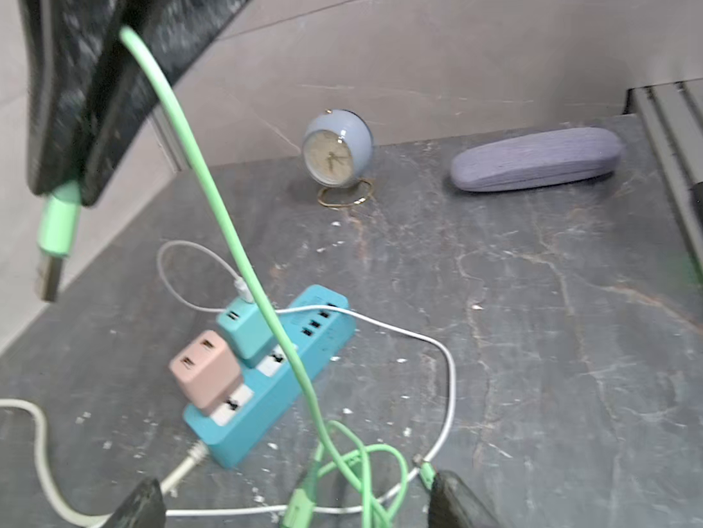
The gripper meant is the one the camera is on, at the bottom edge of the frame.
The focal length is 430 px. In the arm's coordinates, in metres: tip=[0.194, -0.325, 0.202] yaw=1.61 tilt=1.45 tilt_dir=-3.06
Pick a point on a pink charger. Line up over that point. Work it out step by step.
Pink charger: at (204, 370)
Where the gripper would land: below the picture
Error right in the picture ≈ -0.109 m
Error up in the picture ≈ 0.164 m
Picture right, in the arm's axes = (cos(yaw), sin(yaw)) = (cos(1.61), sin(1.61)) = (-0.039, 0.999)
Picture up, in the arm's axes = (-sin(yaw), cos(yaw)) = (-0.999, -0.039)
Move = error right × picture right + error up × picture up = -0.109 × (-0.039, 0.999) + 0.164 × (-0.999, -0.039) = (-0.160, -0.115) m
Goal = tip + move = (0.194, -0.325) + (-0.160, -0.115) = (0.034, -0.440) m
Distance to move = √((-0.160)² + (-0.115)²) = 0.197 m
Lined up before the move (within 0.02 m)? 0.197 ≥ 0.02, so no
